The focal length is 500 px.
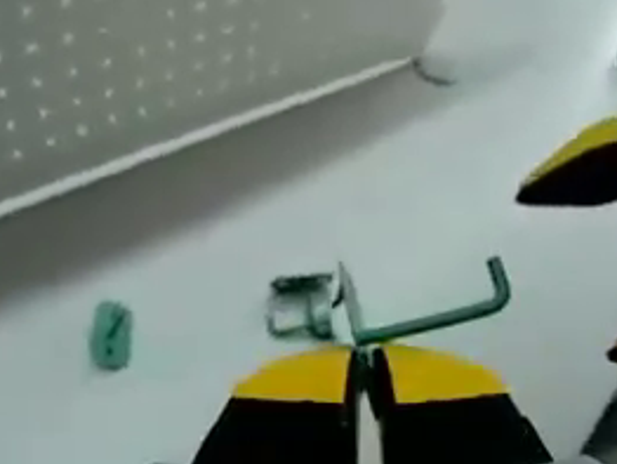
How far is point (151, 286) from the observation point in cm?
32.7

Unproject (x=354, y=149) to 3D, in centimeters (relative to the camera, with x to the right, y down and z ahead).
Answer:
(4.2, -7.5, 45.0)

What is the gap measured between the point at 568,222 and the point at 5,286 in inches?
18.25

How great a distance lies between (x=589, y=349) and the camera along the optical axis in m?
0.332

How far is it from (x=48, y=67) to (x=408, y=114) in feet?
1.149

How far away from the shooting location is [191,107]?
0.395 metres

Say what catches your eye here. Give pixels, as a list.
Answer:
- green hook assembly (427,321)

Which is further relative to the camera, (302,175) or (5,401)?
(302,175)

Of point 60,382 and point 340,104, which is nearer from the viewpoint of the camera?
point 60,382

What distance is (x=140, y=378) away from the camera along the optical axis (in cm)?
28.4

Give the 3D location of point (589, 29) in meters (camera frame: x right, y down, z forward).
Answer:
(0.524, -0.355, 0.767)

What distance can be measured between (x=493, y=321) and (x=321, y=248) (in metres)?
0.137

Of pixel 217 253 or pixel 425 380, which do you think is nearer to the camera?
pixel 425 380

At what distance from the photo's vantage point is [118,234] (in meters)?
0.348

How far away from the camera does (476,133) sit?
1.618 feet

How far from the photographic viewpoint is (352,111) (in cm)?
48.5

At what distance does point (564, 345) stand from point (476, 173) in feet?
0.618

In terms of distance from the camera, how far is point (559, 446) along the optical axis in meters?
0.280
